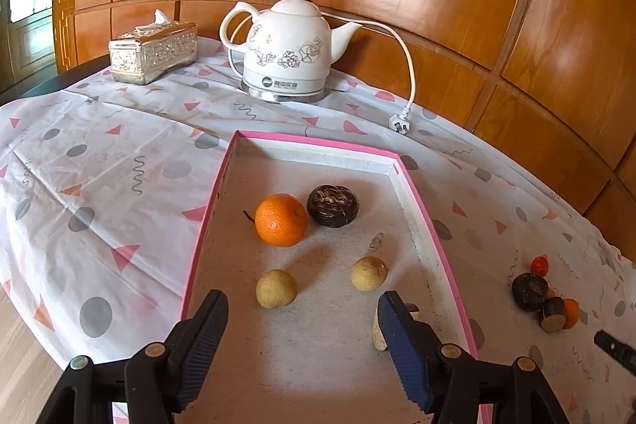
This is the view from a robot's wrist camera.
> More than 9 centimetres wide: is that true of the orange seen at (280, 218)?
No
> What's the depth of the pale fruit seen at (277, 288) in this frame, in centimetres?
I'd estimate 16.9 centimetres.
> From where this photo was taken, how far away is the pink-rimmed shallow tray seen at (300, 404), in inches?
Close to 5.5 inches.
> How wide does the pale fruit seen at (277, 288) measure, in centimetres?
Something like 2.7 centimetres.
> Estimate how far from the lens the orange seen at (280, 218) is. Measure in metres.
About 0.195 metres from the camera.
